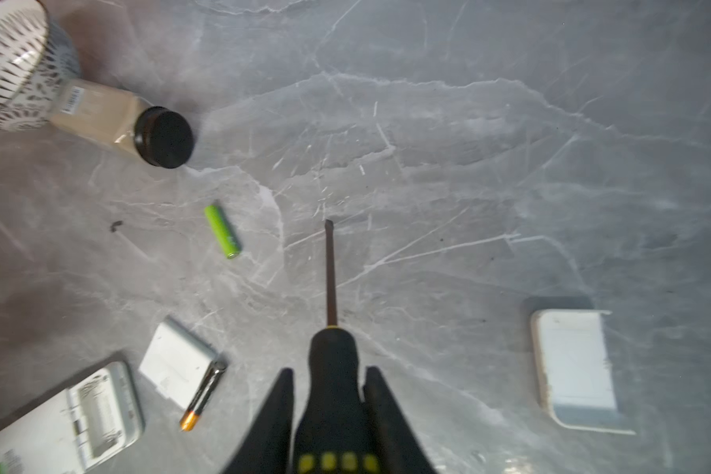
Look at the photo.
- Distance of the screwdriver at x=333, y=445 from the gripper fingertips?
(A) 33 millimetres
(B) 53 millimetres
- A
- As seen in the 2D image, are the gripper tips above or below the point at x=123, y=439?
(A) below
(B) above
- B
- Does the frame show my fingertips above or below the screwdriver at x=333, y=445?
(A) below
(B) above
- B
